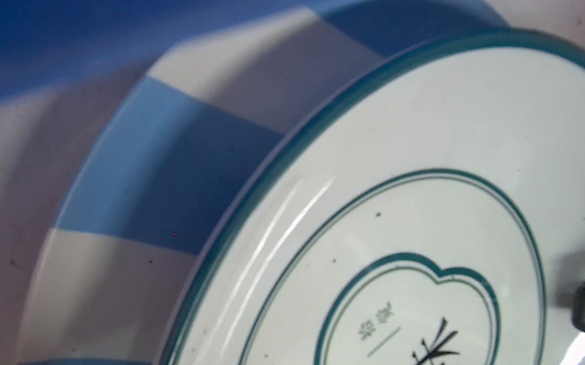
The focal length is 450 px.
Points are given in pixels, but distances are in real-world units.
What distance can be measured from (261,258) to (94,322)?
1.63 inches

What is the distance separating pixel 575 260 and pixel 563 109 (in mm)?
56

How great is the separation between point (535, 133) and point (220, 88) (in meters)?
0.095

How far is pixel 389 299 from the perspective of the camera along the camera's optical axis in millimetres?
141

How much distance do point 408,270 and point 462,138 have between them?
0.119ft

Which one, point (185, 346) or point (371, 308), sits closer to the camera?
point (185, 346)

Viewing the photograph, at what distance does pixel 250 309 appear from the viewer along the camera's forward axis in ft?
0.354

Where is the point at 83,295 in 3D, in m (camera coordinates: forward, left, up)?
(0.091, 0.046, -0.024)

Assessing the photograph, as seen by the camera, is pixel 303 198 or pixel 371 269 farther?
pixel 371 269

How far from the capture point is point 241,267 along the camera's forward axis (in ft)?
0.328

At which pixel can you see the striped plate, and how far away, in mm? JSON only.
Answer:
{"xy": [123, 184], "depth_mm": 93}

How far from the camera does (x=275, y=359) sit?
11.9 centimetres

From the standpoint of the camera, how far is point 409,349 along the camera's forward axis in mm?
150

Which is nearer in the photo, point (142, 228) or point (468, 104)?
point (142, 228)

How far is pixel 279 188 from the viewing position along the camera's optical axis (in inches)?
3.95

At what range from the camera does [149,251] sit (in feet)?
0.333

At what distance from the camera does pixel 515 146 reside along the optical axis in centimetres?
15.2

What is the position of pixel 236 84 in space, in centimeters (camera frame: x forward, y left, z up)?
(10.7, 1.4, 2.1)
